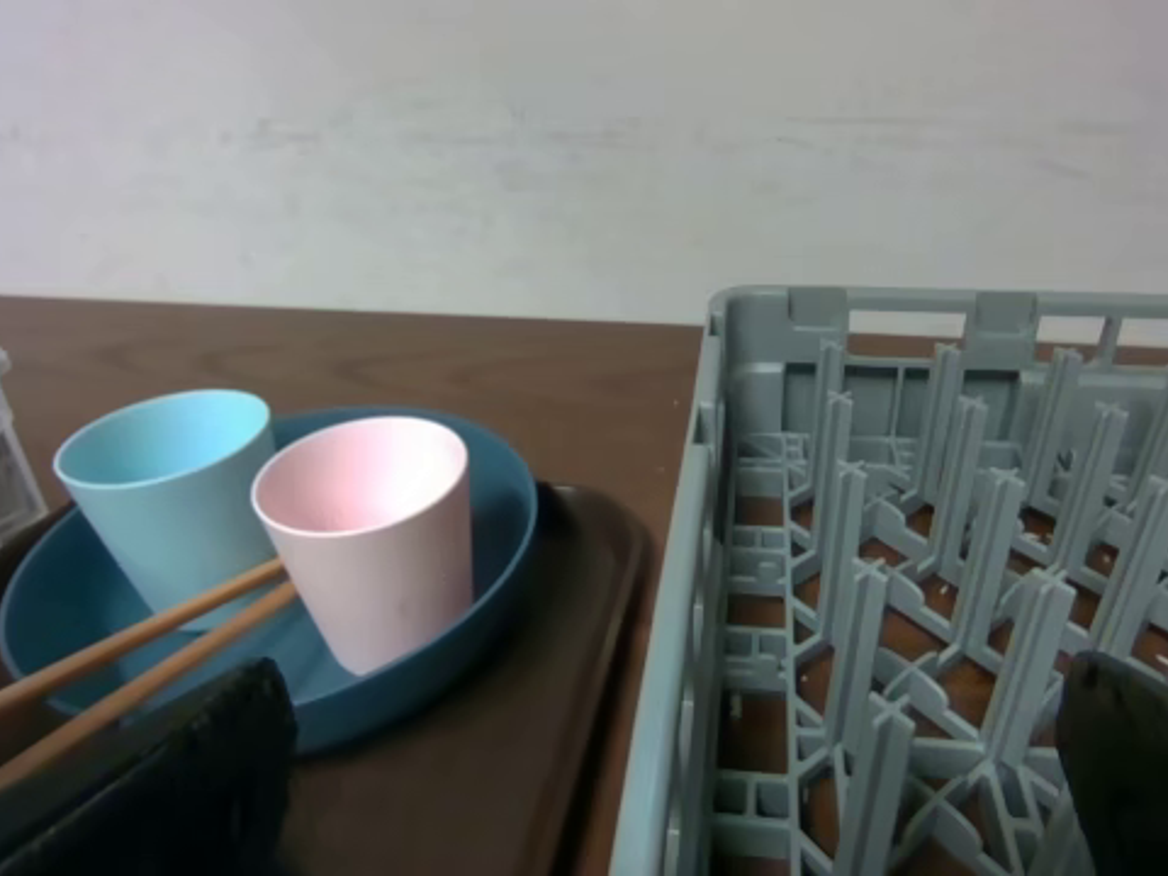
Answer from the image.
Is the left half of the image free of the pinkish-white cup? No
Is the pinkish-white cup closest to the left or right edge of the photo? Left
